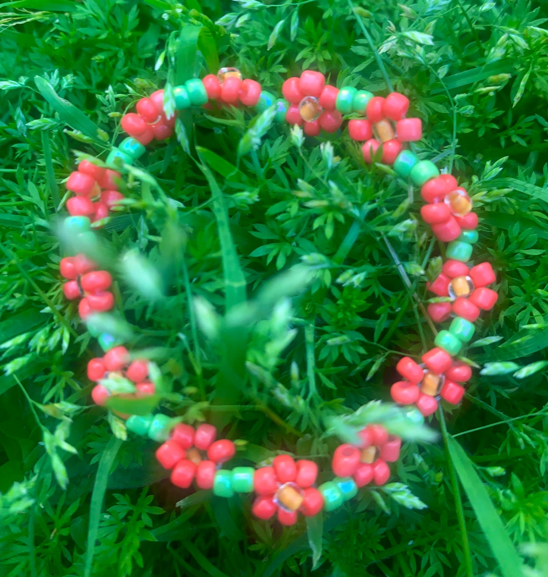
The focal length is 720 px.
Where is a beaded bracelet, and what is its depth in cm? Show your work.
Location: (416, 379)
Opposite edges: (285, 82), (295, 518)
Size in the image = sqrt((295 - 285)^2 + (518 - 82)^2) = 436 px
Real size ≈ 6.9 cm
Depth = focal length * real size / size in the image = 720 * 6.9 / 436 = 11.4 cm
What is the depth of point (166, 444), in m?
0.108
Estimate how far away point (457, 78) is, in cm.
12.6
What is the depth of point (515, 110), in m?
0.132
